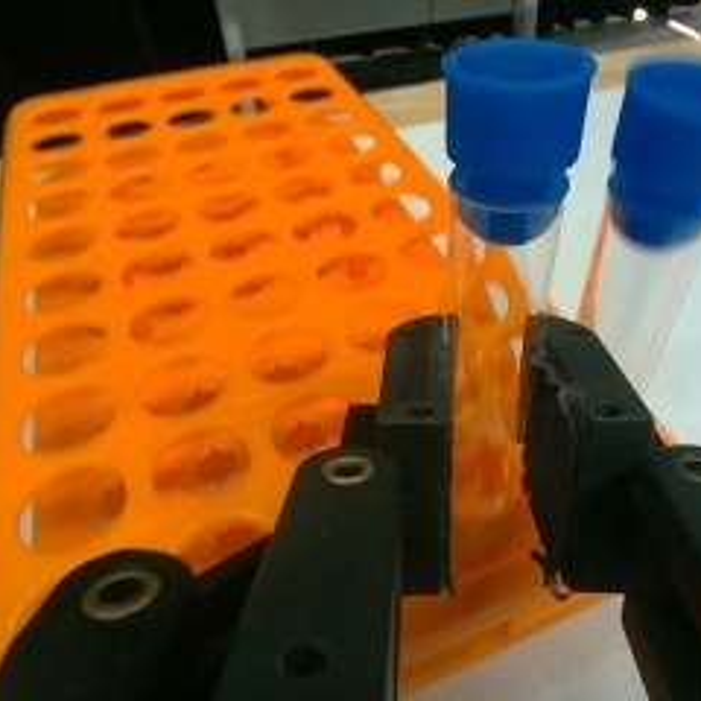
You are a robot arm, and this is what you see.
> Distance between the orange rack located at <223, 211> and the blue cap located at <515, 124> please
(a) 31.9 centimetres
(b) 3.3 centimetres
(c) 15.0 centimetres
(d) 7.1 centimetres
(c)
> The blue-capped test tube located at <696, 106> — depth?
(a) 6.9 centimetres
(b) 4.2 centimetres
(a)
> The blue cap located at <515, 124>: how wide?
1.2 centimetres
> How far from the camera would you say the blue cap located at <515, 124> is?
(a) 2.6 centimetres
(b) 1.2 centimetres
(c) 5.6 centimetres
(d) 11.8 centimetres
(c)
